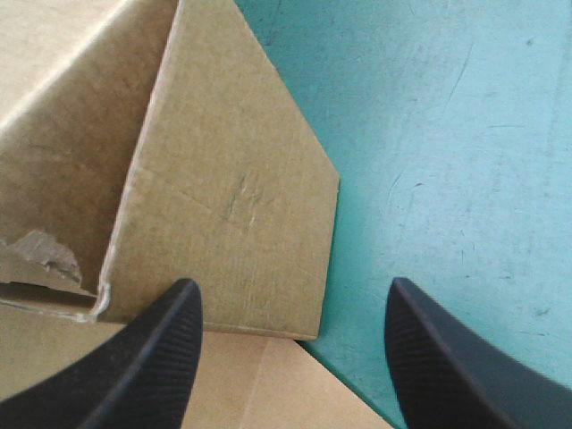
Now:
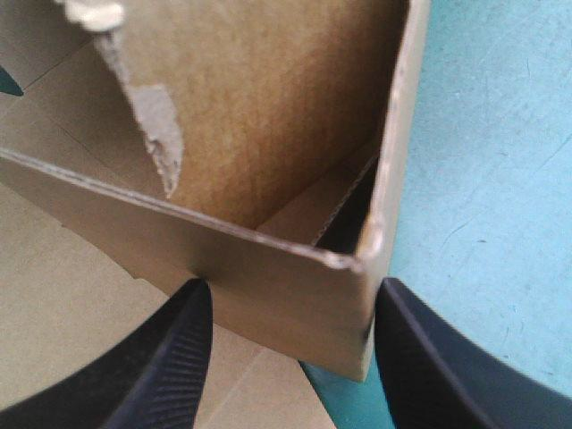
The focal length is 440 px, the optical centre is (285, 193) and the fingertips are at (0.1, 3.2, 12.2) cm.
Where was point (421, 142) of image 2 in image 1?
[342, 115]
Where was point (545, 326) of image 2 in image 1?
[492, 238]
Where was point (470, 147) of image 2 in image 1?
[384, 103]
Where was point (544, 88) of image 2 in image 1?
[431, 26]
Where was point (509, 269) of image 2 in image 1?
[448, 200]
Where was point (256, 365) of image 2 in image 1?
[265, 359]
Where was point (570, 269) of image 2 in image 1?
[499, 182]
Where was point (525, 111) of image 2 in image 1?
[422, 52]
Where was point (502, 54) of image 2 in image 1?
[386, 7]
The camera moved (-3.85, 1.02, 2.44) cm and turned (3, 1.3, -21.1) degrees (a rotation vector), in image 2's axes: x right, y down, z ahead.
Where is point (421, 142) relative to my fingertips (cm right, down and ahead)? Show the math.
Match in image 1: (342, 115)
Lens distortion: small
Without the rotation = (342, 115) rotated by (-3, -1.3, 21.1) degrees = (352, 162)
Disparity in x = 352 − 421 = -69 px
Pixels from centre = 352 − 285 = 67 px
Depth = (focal length × move right − pixels from centre × move ahead) ÷ disparity = (440 × (-3.85) − 67 × 2.44) ÷ (-69) = (-1694 − 163.48) ÷ (-69) = -1857.48 ÷ (-69) = 26.9 cm
Right of the camera = (x − centre x) × depth ÷ focal length = (421 − 285) × 26.9 ÷ 440 = 8.3 cm
Down from the camera = (y − centre y) × depth ÷ focal length = (142 − 193) × 26.9 ÷ 440 = -3.1 cm
Offset = (right, down, depth) − fingertips = (8.3, -3.1, 26.9) − (0.1, 3.2, 12.2) = (8.2, -6.3, 14.7) cm
Would the fingertips close on that exact spot? no
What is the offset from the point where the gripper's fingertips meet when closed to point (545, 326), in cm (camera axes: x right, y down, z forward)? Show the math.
Match in image 1: (492, 238)
Lens distortion: small
Without the rotation = (492, 238) rotated by (-3, -1.3, 21.1) degrees = (448, 330)
Disparity in x = 448 − 545 = -97 px
Pixels from centre = 448 − 285 = 163 px
Depth = (focal length × move right − pixels from centre × move ahead) ÷ disparity = (440 × (-3.85) − 163 × 2.44) ÷ (-97) = (-1694 − 397.72) ÷ (-97) = -2091.72 ÷ (-97) = 21.6 cm
Right of the camera = (x − centre x) × depth ÷ focal length = (545 − 285) × 21.6 ÷ 440 = 12.8 cm
Down from the camera = (y − centre y) × depth ÷ focal length = (326 − 193) × 21.6 ÷ 440 = 6.5 cm
Offset = (right, down, depth) − fingertips = (12.8, 6.5, 21.6) − (0.1, 3.2, 12.2) = (12.7, 3.3, 9.4) cm
Would the fingertips close on that exact spot? no
